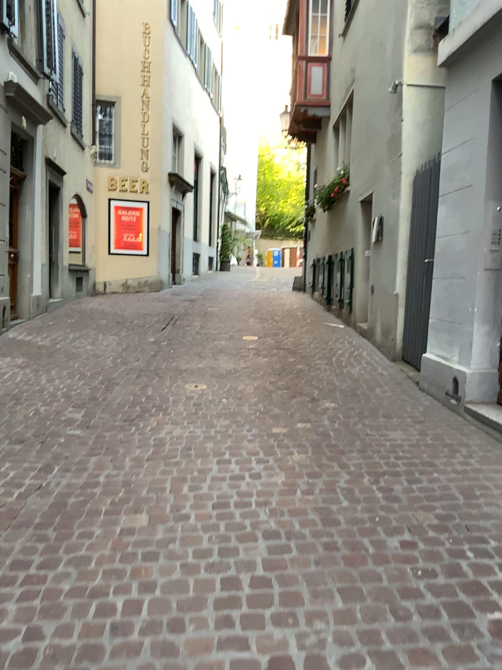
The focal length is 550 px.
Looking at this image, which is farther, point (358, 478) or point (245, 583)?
point (358, 478)

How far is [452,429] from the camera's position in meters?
3.85

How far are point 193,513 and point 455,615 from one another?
1233mm

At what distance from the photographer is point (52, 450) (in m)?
3.46

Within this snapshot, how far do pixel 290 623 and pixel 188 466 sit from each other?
145 centimetres

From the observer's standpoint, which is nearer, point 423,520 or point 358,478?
point 423,520

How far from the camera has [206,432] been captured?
150 inches

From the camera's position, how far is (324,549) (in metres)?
2.32

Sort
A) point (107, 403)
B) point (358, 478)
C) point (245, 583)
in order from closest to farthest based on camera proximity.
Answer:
1. point (245, 583)
2. point (358, 478)
3. point (107, 403)

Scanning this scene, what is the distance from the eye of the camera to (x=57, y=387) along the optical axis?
4.80m

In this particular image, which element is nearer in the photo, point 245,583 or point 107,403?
point 245,583

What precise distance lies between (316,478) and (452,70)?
3493 mm

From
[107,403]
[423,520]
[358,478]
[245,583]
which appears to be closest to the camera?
[245,583]

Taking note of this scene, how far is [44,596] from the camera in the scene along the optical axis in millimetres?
2053

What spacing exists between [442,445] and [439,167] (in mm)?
2449

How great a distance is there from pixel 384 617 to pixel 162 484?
1439mm

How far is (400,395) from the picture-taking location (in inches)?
187

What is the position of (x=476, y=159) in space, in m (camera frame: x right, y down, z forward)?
(1.72, -1.28, 4.21)

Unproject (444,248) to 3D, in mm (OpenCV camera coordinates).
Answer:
(1626, -660, 4633)

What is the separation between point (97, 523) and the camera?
2.57 m

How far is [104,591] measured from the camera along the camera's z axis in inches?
81.3

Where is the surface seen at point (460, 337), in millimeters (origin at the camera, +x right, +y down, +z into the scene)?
(1643, 78, 4332)

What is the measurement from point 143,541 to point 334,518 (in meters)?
0.88
